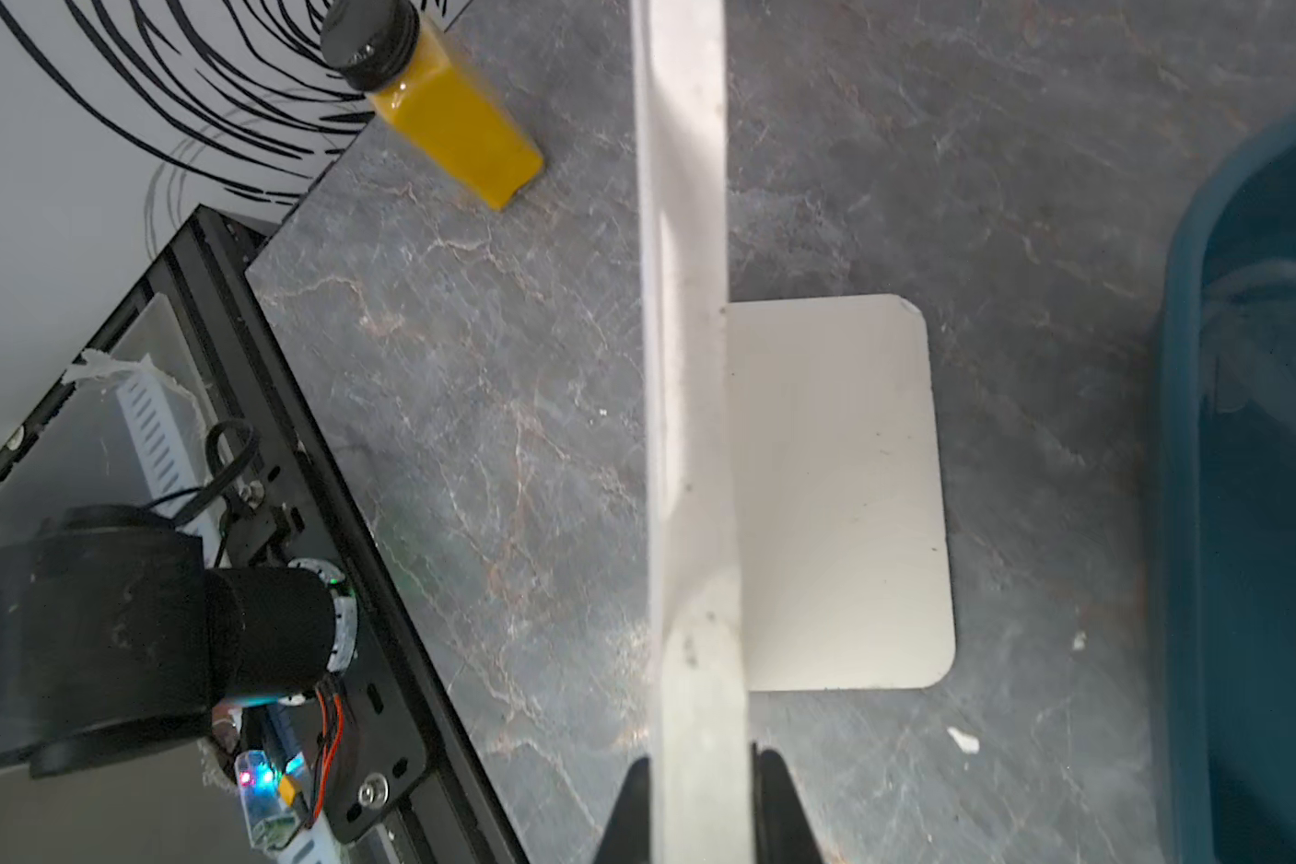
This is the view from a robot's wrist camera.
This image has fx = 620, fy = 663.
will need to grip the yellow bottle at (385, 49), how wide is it About 4.1 centimeters.
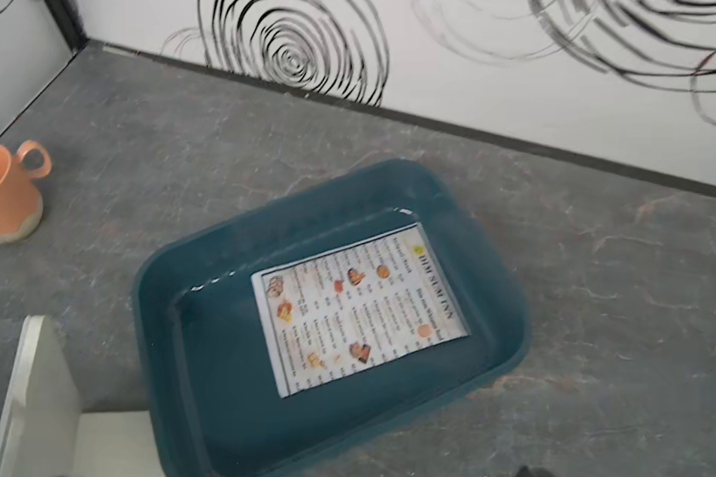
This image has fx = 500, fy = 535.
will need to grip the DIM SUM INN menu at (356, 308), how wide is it About 13.3 centimeters.
